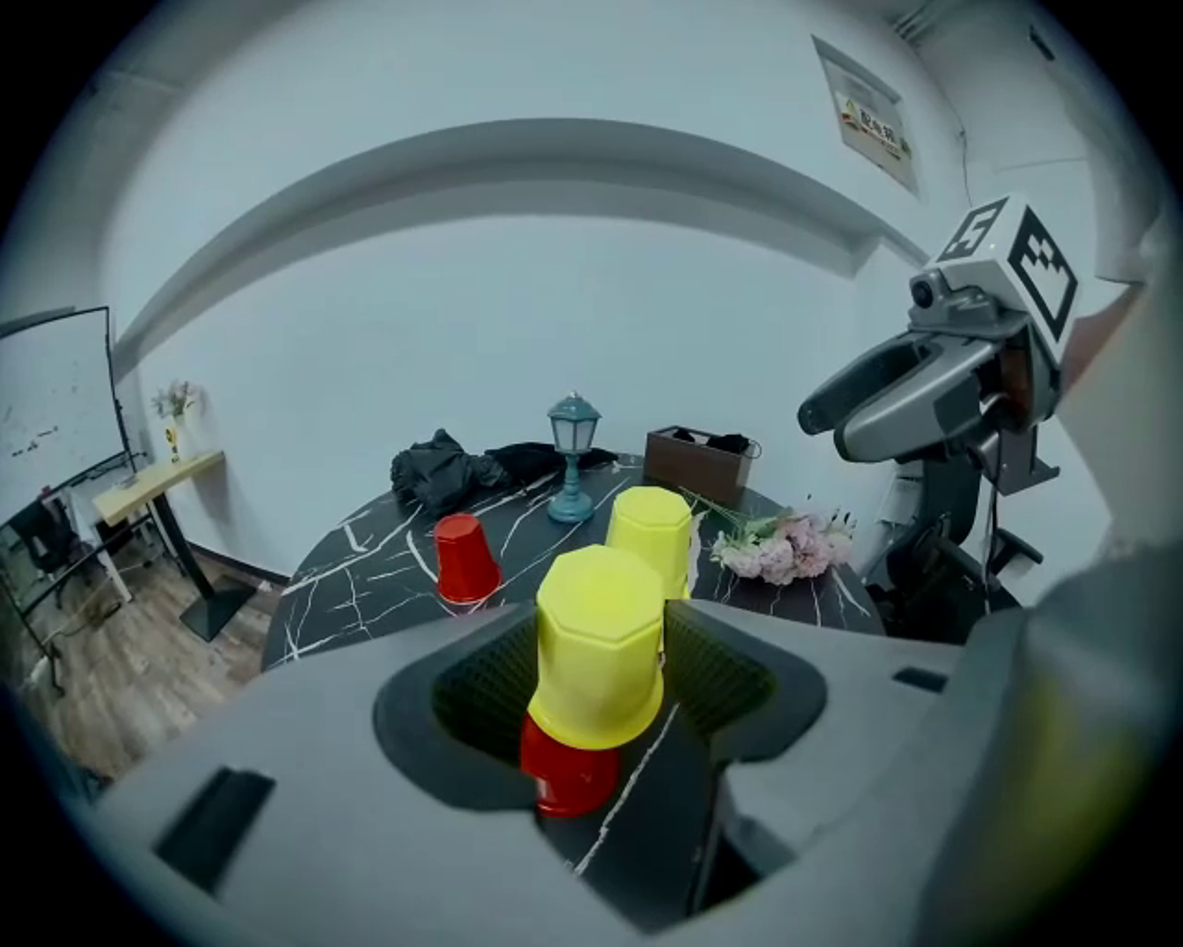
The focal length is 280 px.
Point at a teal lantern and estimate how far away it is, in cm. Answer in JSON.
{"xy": [573, 418], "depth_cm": 36.3}
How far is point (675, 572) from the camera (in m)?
0.16
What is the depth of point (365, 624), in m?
0.21
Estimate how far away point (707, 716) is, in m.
0.08
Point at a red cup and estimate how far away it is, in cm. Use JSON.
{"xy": [470, 578], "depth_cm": 26.3}
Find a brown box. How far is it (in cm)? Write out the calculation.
Position in the image: (712, 472)
Endpoints: (648, 445), (746, 479)
Size in the image = √((746 − 648)² + (479 − 445)²) = 104 px
Real size ≈ 20.4 cm
Distance from the camera = focal length × real size ÷ size in the image = 280 × 20.4 ÷ 104 = 54.9 cm
